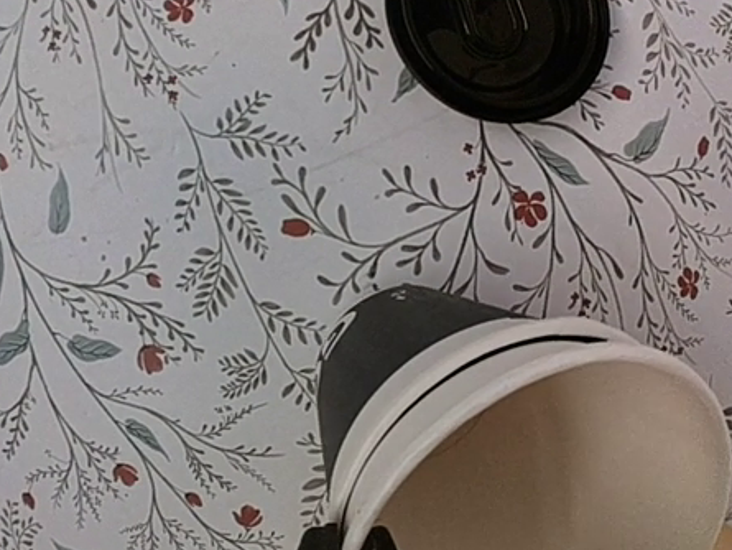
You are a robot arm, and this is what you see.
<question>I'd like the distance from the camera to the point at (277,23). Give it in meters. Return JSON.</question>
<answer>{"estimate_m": 0.203}</answer>
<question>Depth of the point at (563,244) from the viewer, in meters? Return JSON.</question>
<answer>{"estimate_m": 0.224}</answer>
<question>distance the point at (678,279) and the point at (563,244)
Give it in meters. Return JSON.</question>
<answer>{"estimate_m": 0.064}</answer>
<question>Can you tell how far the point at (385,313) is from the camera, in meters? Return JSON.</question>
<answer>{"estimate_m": 0.195}</answer>
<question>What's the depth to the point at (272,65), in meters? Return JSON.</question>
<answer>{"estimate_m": 0.205}</answer>
